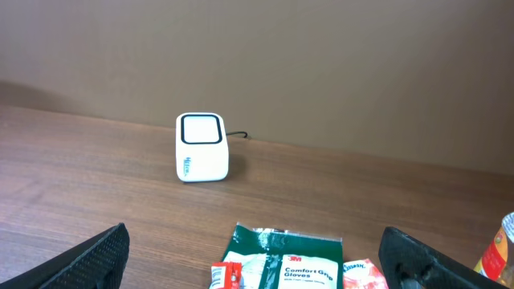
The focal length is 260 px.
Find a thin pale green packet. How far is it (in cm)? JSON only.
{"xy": [290, 260], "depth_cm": 28.7}
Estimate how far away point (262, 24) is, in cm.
54.3
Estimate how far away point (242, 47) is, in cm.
56.9
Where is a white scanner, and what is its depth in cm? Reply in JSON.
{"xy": [202, 145], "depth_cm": 44.6}
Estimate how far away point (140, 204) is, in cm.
38.9
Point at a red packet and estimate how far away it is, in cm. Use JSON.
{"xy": [226, 270], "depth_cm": 27.6}
